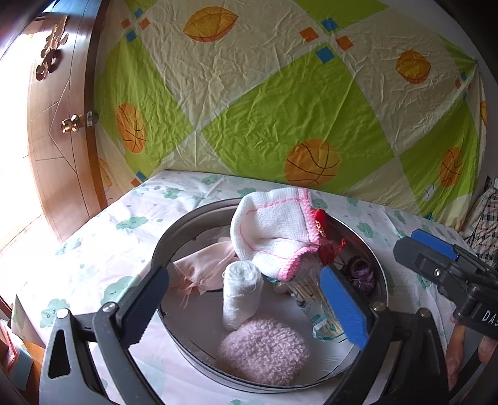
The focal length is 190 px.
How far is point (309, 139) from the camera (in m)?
0.42
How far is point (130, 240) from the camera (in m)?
0.28
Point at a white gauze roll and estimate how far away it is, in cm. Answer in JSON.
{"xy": [239, 293], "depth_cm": 14.4}
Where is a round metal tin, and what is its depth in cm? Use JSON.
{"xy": [183, 217], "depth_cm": 24.5}
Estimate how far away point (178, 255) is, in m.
0.24
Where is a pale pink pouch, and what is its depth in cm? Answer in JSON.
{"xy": [205, 267], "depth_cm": 17.9}
